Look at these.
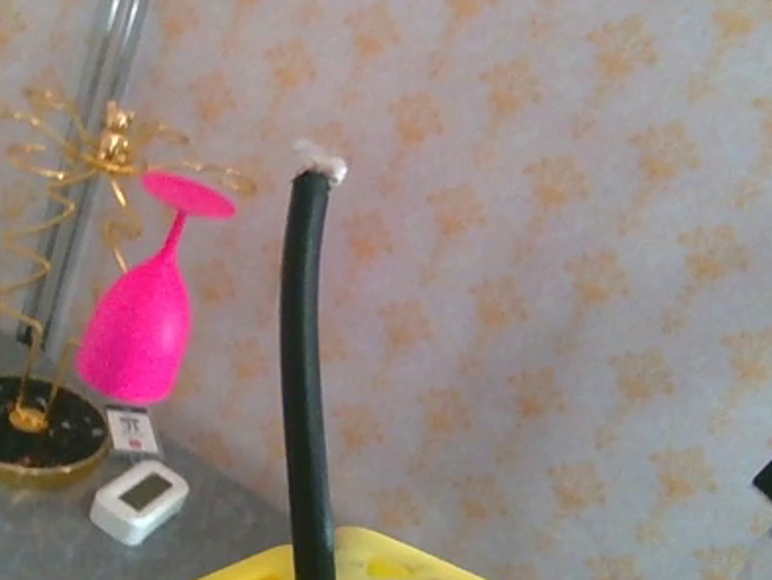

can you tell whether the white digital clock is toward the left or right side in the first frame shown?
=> left
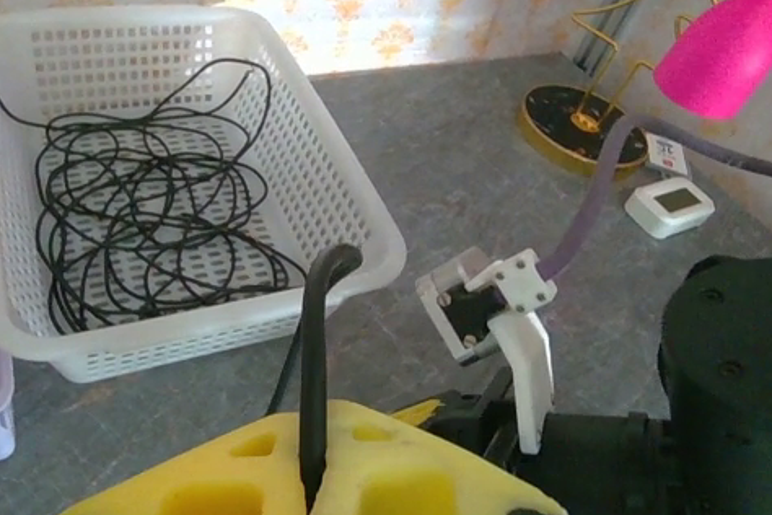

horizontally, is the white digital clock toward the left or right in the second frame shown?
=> right
